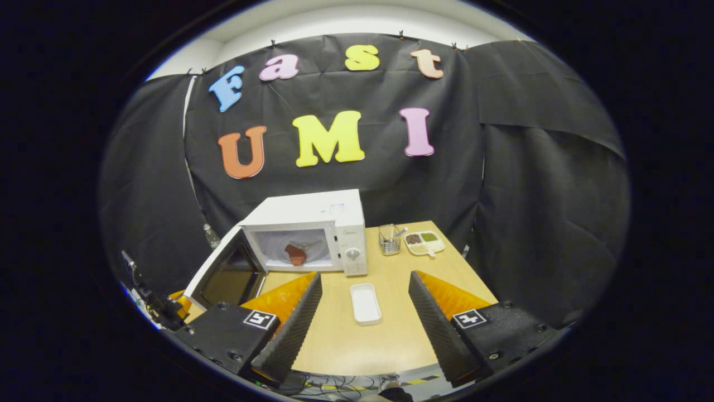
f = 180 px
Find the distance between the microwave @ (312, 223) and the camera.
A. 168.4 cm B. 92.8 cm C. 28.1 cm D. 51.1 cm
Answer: D. 51.1 cm
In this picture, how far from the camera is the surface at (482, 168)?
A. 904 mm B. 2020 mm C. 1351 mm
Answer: A. 904 mm
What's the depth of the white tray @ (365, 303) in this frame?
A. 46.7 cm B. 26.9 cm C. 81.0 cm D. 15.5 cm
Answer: A. 46.7 cm
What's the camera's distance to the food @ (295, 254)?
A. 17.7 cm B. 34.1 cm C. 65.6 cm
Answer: C. 65.6 cm
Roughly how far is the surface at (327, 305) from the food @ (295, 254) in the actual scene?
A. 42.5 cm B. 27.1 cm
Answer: B. 27.1 cm
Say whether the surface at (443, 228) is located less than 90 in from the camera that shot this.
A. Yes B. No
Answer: A. Yes
